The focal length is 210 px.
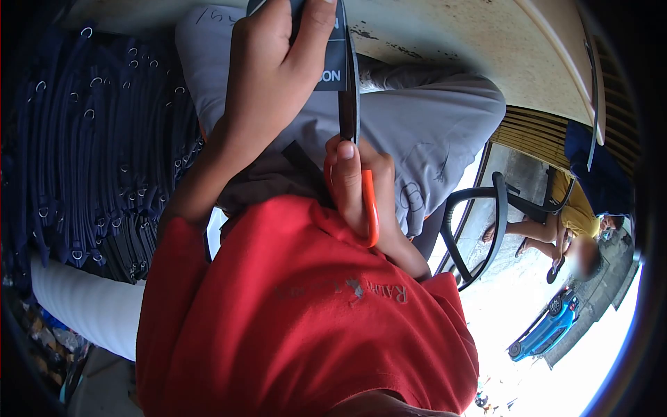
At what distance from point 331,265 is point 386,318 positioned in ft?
0.280

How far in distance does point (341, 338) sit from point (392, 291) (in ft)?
0.295

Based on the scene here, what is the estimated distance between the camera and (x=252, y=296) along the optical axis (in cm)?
16.2

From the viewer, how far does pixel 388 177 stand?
191 mm

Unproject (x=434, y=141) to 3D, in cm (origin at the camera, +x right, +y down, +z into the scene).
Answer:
(18.5, -11.3, 30.1)

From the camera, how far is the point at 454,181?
31.9 cm

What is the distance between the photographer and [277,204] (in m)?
0.223

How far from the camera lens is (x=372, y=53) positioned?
0.506 m

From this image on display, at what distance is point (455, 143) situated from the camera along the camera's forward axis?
0.970 ft

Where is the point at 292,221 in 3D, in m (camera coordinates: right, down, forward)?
(-0.032, 0.013, 0.241)

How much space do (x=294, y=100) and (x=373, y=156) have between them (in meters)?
0.093

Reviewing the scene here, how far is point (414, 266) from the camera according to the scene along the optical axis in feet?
0.967

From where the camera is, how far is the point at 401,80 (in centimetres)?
49.9

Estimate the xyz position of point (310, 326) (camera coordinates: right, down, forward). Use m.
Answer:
(-0.009, 0.100, 0.165)

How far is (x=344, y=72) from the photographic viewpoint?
126 mm
